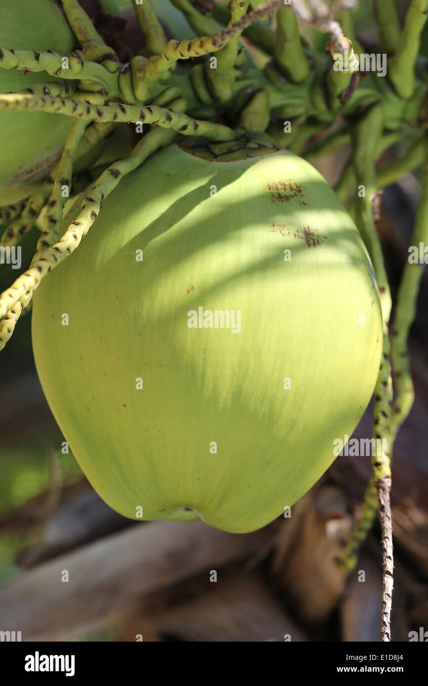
From the viewpoint, the point at column 419, row 468 is farther than the coconut stem at column 382, row 385 by approximately 21.0 cm.
The real-world distance between the young coconut at column 211, row 337 and the coconut stem at column 382, row 385 is approximately 11.9 cm.
The young coconut at column 211, row 337 lies at roughly 42.4 cm from the camera.
